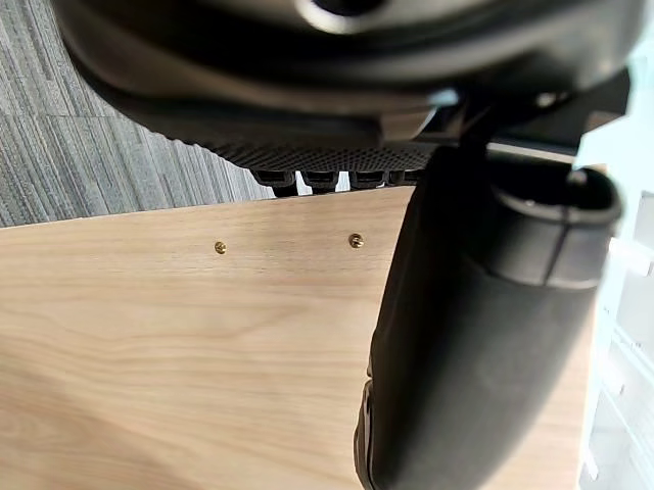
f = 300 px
Can you tell how far the door panel at pixel column 153, row 336 is from the camera?
261 millimetres
Quick one: depth of the spot at pixel column 10, row 184?
589 millimetres
Would you say the spot at pixel column 369, row 434 is behind the spot at pixel column 35, row 98, depth-wise, from the camera's view?
no
Which of the spot at pixel column 166, row 430 or the spot at pixel column 250, row 115 is the shorter distance from the camera?
the spot at pixel column 250, row 115
What distance is the spot at pixel column 380, row 464 from the camera at?
64 millimetres
How much distance lies between the door panel at pixel column 153, row 336 and the spot at pixel column 10, row 184, point to point?
629 millimetres
Please report the distance between the lens and the spot at pixel column 363, row 285.
193 millimetres
